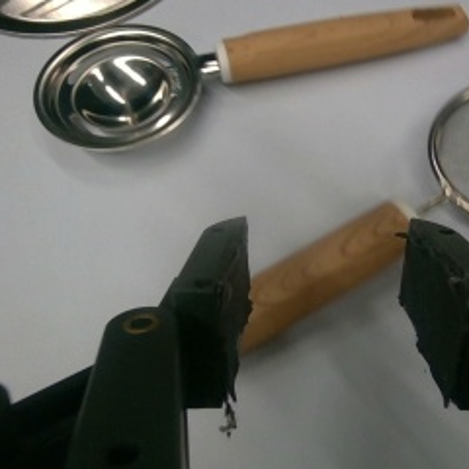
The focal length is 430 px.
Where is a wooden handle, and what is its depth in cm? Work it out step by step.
Position in the image: (333, 266)
Opposite edges: (303, 248), (334, 298)
Apparent size = √((334 - 303)² + (298 - 248)²) = 59 px
Real size ≈ 2.0 cm
Depth = focal length · real size / apparent size = 430 · 2.0 / 59 = 14.6 cm
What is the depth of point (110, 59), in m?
0.197
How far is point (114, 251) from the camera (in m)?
0.173
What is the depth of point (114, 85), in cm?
19.3
